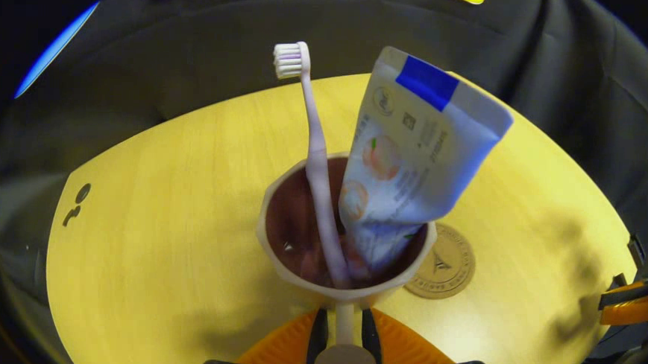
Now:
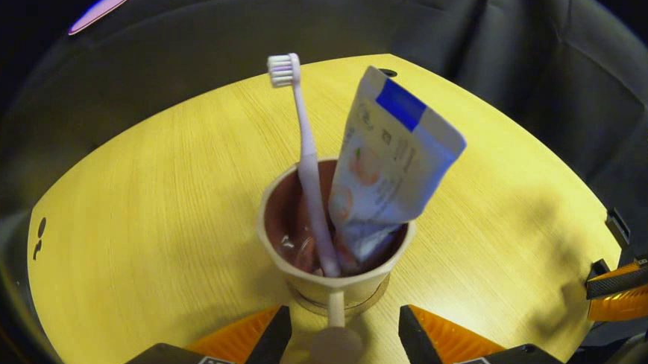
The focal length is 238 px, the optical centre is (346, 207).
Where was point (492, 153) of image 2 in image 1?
[535, 173]
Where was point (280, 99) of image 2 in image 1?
hidden
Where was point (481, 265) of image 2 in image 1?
[529, 265]
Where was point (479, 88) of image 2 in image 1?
[530, 113]
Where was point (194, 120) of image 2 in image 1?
[282, 108]
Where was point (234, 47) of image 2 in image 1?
[323, 44]
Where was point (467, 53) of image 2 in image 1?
[522, 78]
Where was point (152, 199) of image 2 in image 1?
[243, 176]
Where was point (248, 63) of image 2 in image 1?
[332, 62]
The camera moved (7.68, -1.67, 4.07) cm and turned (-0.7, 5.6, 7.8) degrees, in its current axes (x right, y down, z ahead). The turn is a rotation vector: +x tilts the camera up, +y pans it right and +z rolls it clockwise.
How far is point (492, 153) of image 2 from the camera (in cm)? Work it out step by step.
In image 1: (535, 173)
Lens distortion: too large to triangulate
Depth ≈ 29.7 cm
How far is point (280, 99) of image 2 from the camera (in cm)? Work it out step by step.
In image 1: hidden, so can't triangulate
Depth ≈ 33.7 cm
